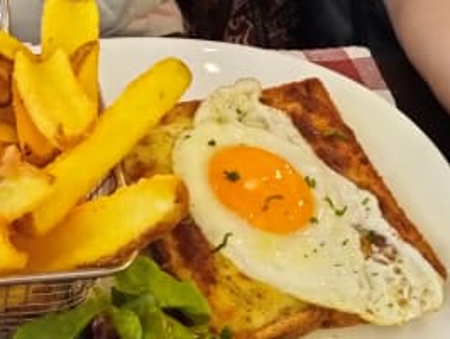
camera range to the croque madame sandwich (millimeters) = 589
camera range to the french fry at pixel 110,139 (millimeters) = 531
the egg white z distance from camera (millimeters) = 590
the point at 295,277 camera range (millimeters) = 576
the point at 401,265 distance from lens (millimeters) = 587
